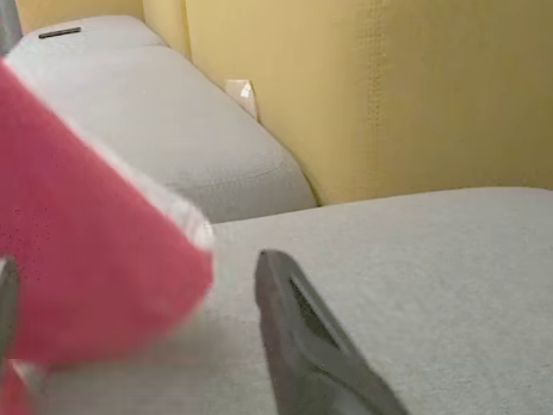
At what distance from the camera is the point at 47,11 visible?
106.61 inches

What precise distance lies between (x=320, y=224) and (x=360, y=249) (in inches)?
2.34

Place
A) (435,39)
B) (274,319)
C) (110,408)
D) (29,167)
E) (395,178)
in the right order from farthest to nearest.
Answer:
(395,178), (435,39), (110,408), (29,167), (274,319)

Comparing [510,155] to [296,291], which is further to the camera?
[510,155]

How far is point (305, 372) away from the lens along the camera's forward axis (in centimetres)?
8.4

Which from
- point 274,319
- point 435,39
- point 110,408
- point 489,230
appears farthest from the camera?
point 435,39

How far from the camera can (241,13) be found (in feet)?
3.388

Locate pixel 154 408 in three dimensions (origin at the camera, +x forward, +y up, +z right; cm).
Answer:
(27.3, -9.6, -5.7)

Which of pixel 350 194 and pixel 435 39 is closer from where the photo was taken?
pixel 435 39

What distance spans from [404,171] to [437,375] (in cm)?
39.4

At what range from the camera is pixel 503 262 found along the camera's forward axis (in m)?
0.409

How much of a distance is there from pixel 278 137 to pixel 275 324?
0.806m

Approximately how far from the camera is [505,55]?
0.646m

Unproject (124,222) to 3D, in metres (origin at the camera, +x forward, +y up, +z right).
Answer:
(0.256, -0.007, -0.067)

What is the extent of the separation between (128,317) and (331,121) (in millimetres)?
471

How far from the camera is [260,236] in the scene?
0.460m

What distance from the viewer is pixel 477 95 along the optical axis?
2.146 ft

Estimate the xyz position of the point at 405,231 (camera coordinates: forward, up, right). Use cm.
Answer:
(45.8, -1.8, 9.0)

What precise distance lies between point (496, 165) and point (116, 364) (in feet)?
1.682

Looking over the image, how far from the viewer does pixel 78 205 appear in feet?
0.785

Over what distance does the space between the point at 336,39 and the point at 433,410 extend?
0.467 metres

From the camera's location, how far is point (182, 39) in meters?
1.729

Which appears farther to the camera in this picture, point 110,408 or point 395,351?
point 395,351
